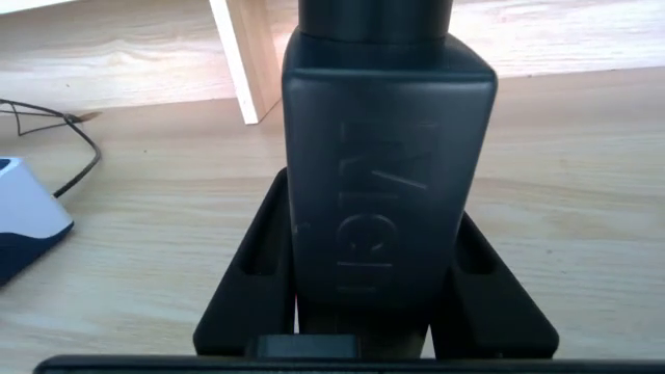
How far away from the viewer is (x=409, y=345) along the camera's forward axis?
0.093 metres

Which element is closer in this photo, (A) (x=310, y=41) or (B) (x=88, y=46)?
(A) (x=310, y=41)

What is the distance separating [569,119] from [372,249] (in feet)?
0.975

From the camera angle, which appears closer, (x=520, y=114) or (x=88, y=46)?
(x=520, y=114)

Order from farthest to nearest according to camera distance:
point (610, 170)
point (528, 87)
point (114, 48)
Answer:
point (114, 48) → point (528, 87) → point (610, 170)

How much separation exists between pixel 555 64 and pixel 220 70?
0.424m

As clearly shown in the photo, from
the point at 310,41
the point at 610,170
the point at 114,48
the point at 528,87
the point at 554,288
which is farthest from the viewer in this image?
the point at 114,48

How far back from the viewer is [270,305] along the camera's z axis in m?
0.070

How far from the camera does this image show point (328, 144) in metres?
0.061

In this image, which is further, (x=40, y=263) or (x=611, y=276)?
(x=40, y=263)

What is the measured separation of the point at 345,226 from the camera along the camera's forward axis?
7.1cm

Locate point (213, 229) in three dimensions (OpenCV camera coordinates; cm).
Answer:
(-8.2, 3.0, 24.1)

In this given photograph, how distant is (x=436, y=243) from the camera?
2.87 inches

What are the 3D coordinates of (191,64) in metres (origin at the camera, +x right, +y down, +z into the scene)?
(-0.200, -0.176, 0.493)

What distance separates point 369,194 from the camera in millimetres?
66

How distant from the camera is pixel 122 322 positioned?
0.185 m

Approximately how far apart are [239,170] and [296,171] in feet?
0.830

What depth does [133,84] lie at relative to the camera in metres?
0.540

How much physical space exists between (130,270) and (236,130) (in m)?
0.211

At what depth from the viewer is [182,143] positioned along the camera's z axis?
1.268 feet

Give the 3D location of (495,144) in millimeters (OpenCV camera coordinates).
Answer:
(132, -33, 272)

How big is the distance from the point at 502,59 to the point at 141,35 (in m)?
0.487

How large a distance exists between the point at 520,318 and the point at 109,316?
207 mm
